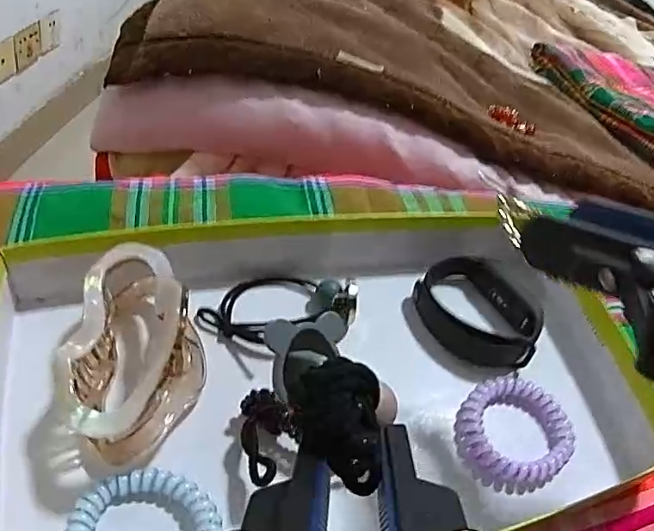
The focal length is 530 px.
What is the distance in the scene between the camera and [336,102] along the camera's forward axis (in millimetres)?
410

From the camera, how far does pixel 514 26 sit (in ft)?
2.506

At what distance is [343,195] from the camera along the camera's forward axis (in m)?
0.301

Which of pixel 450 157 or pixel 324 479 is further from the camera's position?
pixel 450 157

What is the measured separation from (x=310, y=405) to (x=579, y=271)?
0.088 meters

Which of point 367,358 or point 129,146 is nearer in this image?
point 367,358

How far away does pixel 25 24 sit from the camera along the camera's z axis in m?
0.918

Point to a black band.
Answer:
(479, 311)

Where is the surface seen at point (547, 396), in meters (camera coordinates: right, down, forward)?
(0.099, 0.058, 0.219)

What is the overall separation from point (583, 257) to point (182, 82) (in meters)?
0.366

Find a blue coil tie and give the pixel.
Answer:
(139, 523)

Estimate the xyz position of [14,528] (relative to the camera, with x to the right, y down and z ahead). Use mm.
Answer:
(-114, 92, 149)

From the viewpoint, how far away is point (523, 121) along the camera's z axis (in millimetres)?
516

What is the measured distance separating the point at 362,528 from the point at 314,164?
11.92 inches

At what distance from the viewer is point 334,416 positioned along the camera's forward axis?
104 mm

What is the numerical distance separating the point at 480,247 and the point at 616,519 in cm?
15.5

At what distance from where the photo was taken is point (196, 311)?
231 millimetres

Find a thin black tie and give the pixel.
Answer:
(264, 307)

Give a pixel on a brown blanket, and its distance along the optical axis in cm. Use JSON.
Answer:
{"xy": [402, 58], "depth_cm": 46.6}

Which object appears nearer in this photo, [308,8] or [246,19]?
[246,19]

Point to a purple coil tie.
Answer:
(515,422)

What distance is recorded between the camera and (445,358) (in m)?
0.235
